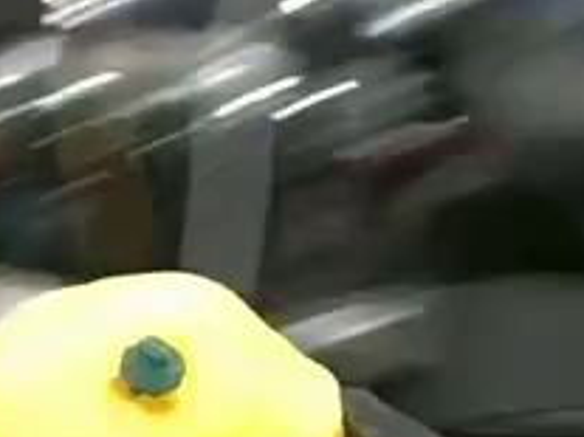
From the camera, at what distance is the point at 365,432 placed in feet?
0.30

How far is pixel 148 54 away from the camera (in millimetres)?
3210

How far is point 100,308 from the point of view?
9.8 cm

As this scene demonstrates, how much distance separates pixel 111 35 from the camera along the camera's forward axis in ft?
10.52

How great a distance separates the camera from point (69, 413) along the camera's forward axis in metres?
0.09

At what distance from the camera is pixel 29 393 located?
0.09 metres

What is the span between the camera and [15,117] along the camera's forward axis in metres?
2.96

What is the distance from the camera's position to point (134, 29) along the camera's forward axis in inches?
126.58
